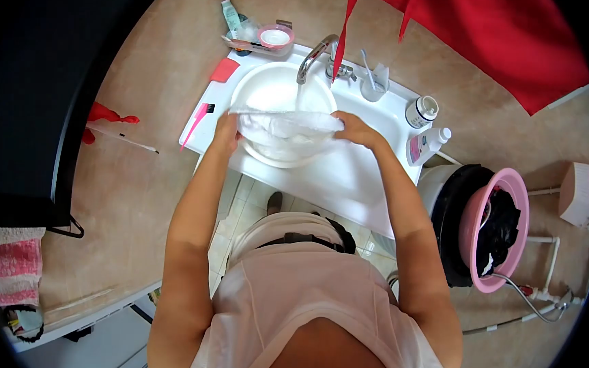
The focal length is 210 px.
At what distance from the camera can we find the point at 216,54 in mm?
619

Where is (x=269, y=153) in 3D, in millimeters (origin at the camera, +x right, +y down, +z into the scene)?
(-82, -101, 680)

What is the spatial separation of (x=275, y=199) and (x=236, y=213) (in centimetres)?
28.6

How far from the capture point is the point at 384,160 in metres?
0.400

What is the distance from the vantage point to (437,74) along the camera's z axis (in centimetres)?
46.9

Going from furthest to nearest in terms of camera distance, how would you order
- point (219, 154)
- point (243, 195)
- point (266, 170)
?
point (243, 195) > point (266, 170) > point (219, 154)

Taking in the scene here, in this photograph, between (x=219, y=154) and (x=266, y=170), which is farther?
(x=266, y=170)

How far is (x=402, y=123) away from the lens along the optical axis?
2.088ft

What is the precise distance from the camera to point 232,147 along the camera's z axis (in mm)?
446

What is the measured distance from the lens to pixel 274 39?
1.792 ft

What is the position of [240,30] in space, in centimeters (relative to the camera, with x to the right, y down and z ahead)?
(-18.2, -53.1, 56.3)

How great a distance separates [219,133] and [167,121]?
0.286 metres

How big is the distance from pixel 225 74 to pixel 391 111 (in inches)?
24.28

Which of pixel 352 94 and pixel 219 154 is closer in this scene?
pixel 219 154

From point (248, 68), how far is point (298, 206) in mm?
961

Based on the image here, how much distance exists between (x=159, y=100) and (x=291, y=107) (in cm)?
46.0

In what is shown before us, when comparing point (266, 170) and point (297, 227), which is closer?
point (297, 227)

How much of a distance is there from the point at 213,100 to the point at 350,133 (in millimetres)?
496

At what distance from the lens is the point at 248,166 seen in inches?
25.40

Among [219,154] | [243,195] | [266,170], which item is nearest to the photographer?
[219,154]

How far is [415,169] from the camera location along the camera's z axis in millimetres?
629

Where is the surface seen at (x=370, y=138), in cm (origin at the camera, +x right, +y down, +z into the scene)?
(16.9, -10.1, 43.7)

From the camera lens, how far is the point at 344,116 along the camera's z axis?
490 millimetres
